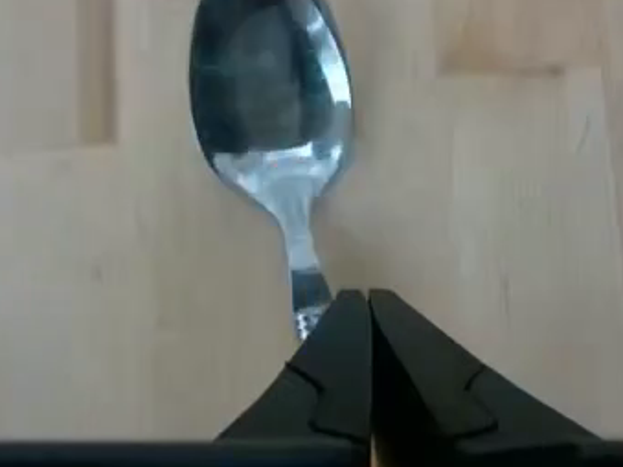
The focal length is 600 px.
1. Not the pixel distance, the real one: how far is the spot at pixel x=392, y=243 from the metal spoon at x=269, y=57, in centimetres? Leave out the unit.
5.6
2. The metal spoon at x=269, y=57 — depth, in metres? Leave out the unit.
0.141
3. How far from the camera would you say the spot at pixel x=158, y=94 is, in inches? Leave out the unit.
6.3
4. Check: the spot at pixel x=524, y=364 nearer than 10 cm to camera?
no
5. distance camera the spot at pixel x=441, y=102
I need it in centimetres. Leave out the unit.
15.7
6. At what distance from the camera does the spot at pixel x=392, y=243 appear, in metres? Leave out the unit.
0.155
